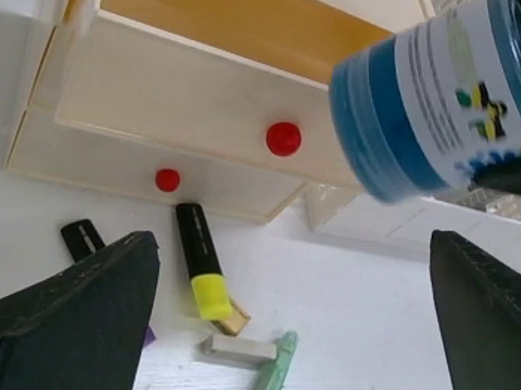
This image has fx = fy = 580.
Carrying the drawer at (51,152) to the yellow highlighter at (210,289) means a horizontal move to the right in the frame.
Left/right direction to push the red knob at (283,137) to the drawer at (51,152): left.
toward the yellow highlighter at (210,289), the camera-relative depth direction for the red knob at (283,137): farther
